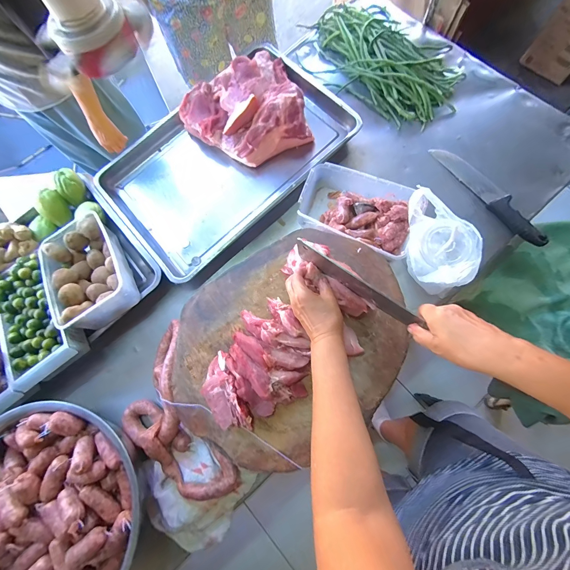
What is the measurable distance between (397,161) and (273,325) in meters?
0.51

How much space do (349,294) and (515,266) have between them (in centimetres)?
57.3

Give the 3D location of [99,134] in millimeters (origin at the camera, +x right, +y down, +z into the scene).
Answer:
(-585, -473, 909)

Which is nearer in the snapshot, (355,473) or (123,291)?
(355,473)

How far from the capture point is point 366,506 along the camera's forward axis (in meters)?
0.30

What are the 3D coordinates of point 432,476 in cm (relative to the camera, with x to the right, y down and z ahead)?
(25.3, 32.9, 49.5)

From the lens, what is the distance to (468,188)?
26.30 inches

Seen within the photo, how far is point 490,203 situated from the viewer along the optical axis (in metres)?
0.65

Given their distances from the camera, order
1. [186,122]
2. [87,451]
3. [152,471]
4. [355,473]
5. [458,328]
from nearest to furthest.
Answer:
1. [355,473]
2. [458,328]
3. [87,451]
4. [152,471]
5. [186,122]

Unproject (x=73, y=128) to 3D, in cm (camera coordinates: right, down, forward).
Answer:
(-68.8, -50.8, 93.9)

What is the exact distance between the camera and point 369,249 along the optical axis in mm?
583

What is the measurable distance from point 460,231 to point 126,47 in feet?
1.86

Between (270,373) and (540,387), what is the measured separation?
0.36 meters

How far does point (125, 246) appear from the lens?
0.71 meters

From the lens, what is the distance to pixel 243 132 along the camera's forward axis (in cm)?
69.9

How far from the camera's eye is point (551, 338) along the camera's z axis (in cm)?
71.5

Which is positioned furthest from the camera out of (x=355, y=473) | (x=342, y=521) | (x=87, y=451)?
(x=87, y=451)

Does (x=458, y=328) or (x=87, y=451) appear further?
(x=87, y=451)

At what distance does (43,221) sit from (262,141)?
22.36 inches

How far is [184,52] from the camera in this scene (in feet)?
3.22

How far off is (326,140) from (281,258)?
1.237ft

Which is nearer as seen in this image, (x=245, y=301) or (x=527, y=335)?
(x=245, y=301)

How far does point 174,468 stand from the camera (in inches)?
22.33
